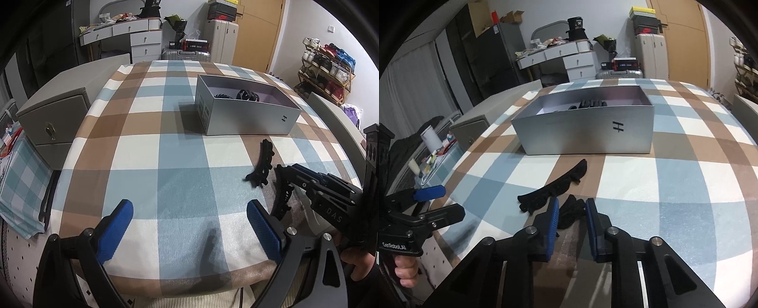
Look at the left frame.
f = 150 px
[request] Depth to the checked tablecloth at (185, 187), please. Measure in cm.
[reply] 16.3 centimeters.
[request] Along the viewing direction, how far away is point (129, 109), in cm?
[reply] 25.3 centimeters.
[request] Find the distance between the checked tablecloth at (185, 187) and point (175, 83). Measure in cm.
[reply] 28.6 centimeters.
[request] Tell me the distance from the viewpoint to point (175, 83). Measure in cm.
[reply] 33.4 centimeters.
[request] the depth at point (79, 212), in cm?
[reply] 12.7 centimeters.
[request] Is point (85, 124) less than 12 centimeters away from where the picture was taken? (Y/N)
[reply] N.
